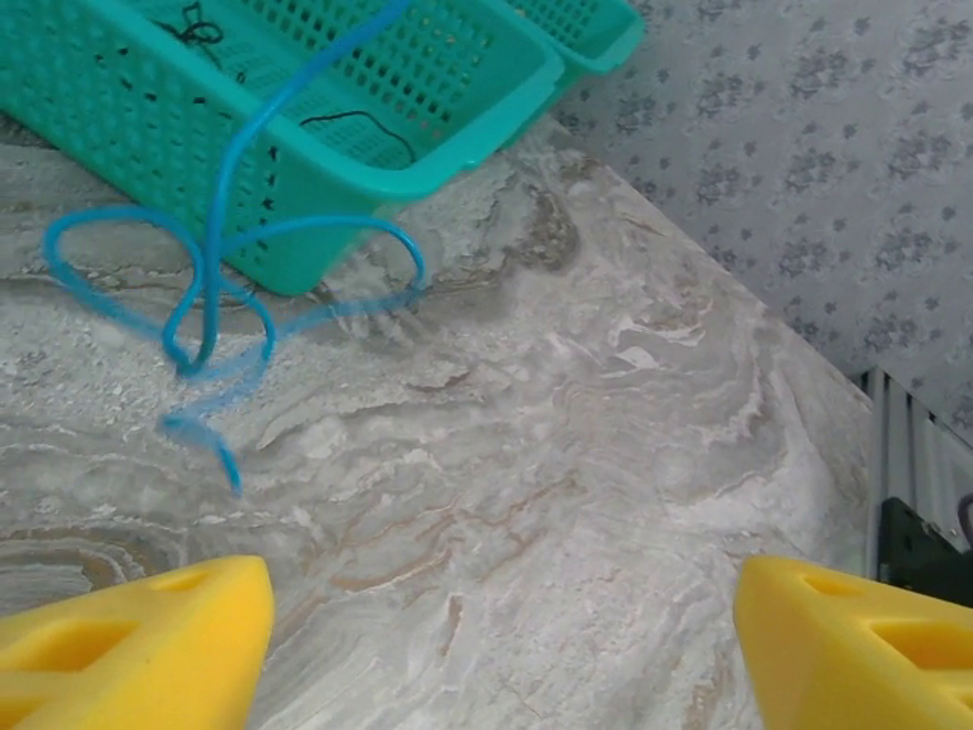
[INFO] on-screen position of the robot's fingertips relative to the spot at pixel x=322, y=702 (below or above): Above.
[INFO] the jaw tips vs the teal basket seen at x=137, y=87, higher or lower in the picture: Lower.
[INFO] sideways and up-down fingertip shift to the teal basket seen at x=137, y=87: Left: 13.5 centimetres, up: 7.1 centimetres.
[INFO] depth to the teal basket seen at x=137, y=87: 21.8 centimetres.
